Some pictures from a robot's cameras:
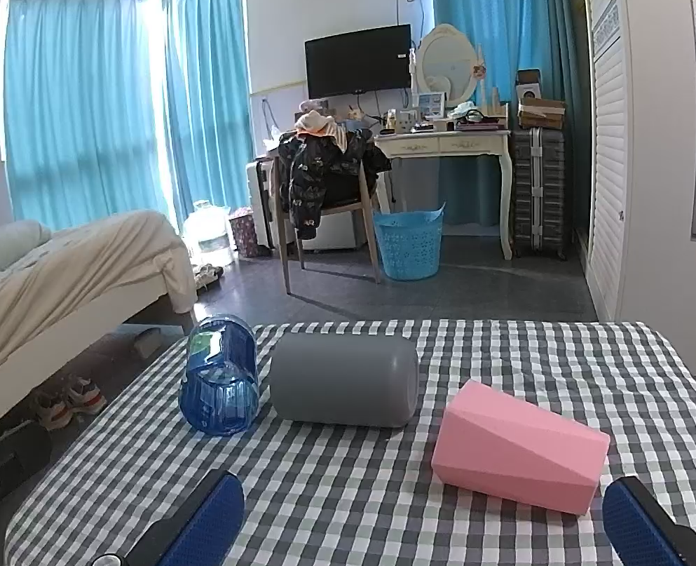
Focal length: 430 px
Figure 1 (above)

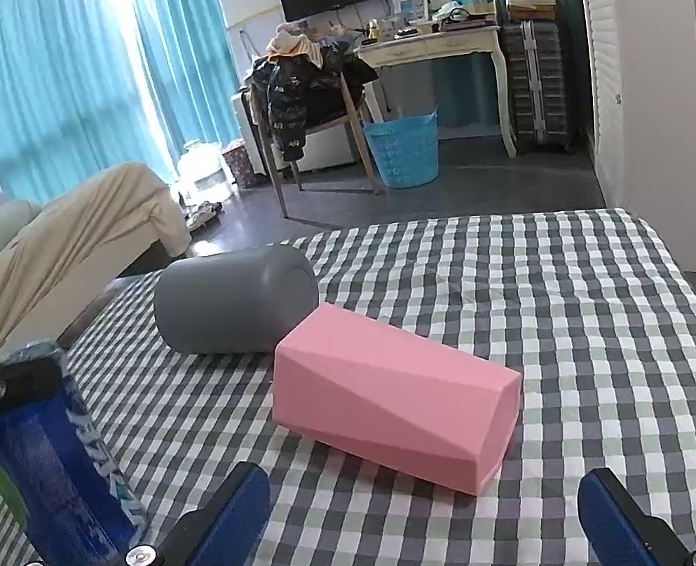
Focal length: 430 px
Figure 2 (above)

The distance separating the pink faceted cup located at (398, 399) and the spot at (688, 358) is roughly 0.5 ft.
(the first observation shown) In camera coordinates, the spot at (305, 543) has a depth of 0.7 ft.
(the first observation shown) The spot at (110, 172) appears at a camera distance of 9.9 ft.
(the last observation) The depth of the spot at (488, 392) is 0.5 ft.
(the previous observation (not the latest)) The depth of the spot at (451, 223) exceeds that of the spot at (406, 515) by 8.2 ft.
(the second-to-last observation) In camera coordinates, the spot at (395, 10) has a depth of 7.9 ft.
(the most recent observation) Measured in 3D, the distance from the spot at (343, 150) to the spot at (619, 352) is 8.2 ft.
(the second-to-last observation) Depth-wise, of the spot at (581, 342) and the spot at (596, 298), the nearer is the spot at (581, 342).
